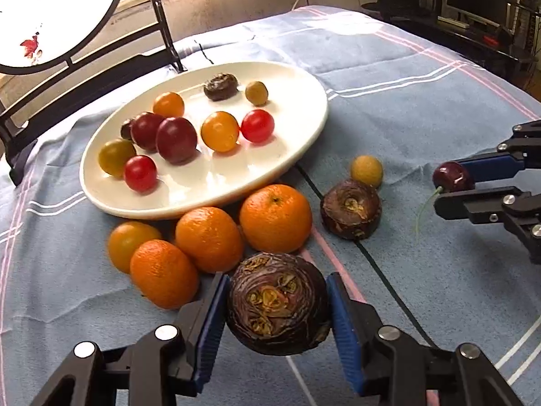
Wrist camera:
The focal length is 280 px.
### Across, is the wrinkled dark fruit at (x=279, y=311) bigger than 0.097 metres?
No.

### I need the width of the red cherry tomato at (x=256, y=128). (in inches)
1.2 inches.

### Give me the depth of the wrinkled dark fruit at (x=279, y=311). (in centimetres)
9.6 centimetres.

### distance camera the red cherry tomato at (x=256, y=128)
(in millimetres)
233 millimetres.

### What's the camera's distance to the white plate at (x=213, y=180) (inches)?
8.9 inches.

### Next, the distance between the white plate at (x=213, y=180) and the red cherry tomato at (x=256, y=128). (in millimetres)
58 millimetres.

